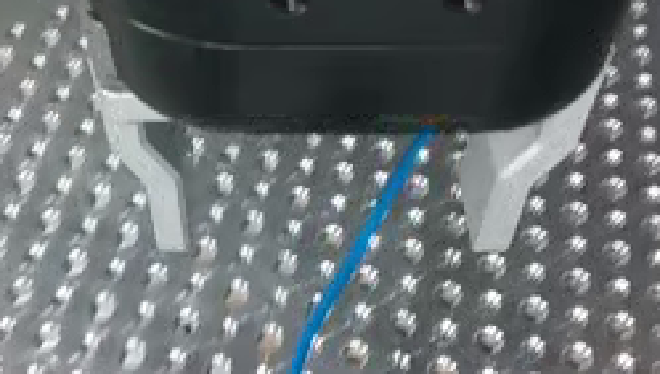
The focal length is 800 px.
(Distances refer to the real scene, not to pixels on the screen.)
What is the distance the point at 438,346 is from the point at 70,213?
13.6 cm

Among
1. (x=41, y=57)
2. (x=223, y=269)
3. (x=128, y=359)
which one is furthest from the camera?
(x=41, y=57)

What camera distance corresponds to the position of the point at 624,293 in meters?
0.28

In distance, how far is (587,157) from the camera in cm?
31.5

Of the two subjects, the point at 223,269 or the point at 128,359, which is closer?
the point at 128,359

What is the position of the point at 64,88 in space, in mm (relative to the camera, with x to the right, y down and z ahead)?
(-105, -39, 314)

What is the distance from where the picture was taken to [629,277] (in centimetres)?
28.7

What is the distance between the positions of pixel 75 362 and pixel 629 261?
192 millimetres

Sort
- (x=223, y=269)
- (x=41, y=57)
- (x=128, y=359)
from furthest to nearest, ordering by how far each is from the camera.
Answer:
1. (x=41, y=57)
2. (x=223, y=269)
3. (x=128, y=359)

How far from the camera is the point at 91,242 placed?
275 mm

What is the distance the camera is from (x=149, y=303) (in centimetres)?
26.5

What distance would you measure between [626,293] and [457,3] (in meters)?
0.23

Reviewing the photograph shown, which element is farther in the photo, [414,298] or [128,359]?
[414,298]

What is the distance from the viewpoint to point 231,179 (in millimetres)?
295

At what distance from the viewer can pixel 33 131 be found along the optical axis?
299 mm

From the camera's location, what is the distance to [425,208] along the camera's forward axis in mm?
296

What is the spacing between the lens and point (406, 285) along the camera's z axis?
0.916 ft

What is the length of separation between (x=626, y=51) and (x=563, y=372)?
0.15m

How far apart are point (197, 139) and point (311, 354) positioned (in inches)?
3.75

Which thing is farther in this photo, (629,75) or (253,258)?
(629,75)

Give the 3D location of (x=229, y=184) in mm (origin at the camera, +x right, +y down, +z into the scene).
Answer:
(-37, -1, 294)

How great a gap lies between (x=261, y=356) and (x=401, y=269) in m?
0.06

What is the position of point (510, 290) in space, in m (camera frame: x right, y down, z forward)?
(0.061, 0.035, 0.280)
